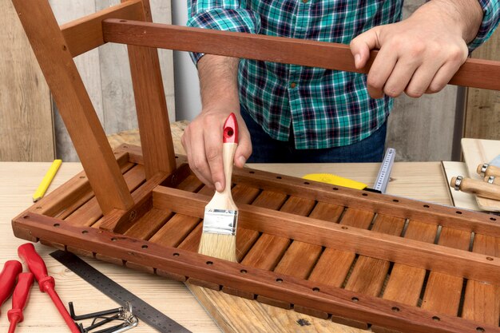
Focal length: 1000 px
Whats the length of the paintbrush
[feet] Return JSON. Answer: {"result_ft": 0.7}
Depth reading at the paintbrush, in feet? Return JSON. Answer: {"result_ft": 4.6}
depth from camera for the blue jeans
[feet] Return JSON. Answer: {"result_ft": 6.1}
